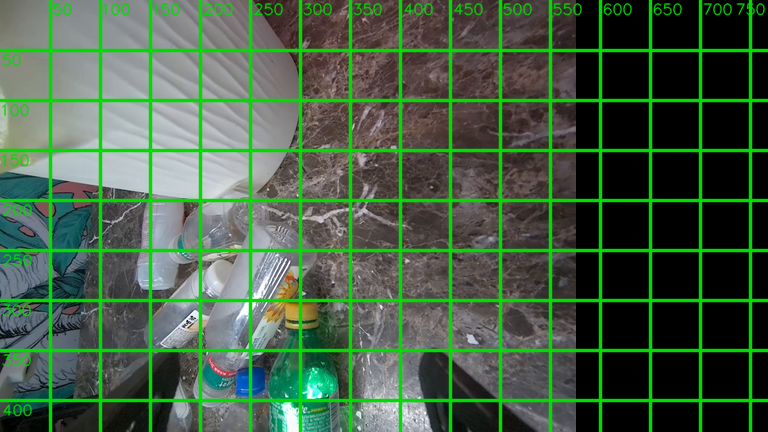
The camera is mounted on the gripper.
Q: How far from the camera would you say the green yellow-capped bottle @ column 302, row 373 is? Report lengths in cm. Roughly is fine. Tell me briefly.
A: 20 centimeters from the camera.
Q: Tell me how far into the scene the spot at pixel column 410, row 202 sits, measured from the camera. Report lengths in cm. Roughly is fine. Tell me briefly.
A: Somewhere near 21 centimeters.
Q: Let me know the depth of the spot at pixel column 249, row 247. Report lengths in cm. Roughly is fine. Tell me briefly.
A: Approximately 23 centimeters.
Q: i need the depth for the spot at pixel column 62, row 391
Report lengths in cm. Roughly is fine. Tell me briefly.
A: That's 58 centimeters.
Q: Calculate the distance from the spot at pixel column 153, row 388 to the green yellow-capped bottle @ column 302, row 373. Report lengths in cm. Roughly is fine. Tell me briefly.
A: Roughly 15 centimeters.
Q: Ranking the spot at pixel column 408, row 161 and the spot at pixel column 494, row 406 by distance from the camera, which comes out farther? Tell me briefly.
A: The spot at pixel column 408, row 161 is more distant.
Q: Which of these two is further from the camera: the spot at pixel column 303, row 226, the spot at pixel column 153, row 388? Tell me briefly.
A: It would be the spot at pixel column 303, row 226.
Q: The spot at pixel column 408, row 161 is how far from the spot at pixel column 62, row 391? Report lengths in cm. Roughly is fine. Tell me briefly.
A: Around 85 centimeters.
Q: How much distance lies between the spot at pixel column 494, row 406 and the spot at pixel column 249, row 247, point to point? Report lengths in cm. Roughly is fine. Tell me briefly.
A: Around 19 centimeters.
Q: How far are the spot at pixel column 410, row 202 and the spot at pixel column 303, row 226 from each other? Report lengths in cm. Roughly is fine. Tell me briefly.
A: Roughly 11 centimeters in a straight line.
